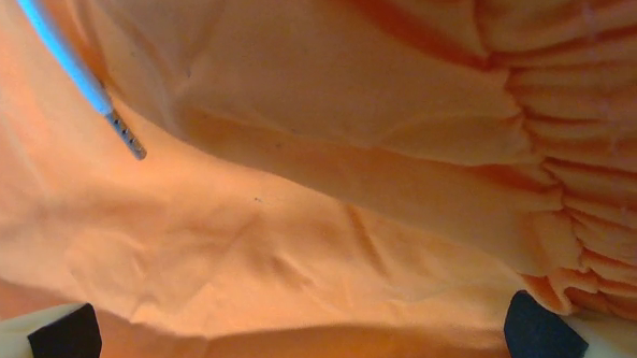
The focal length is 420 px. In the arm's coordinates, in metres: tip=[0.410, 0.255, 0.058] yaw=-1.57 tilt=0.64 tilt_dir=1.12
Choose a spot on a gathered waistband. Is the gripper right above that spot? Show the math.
Gathered waistband: pixel (562, 112)
Spot straight below the gripper: (353, 276)
Gap right in the picture ≈ 0.045 m
Gap up in the picture ≈ 0.047 m
Picture right, in the arm's axes = (cos(yaw), sin(yaw)) = (cos(-1.57), sin(-1.57)) = (0.001, -1.000)
Picture up, in the arm's axes = (-sin(yaw), cos(yaw)) = (1.000, 0.001)
Move = gap right × picture right + gap up × picture up = 0.045 × (0.001, -1.000) + 0.047 × (1.000, 0.001) = (0.047, -0.045) m
Goal = tip + move = (0.410, 0.255) + (0.047, -0.045) = (0.457, 0.210) m
Distance to move = √(0.047² + (-0.045)²) = 0.065 m
Lined up (within 0.02 m)? 0.065 ≥ 0.02, so no
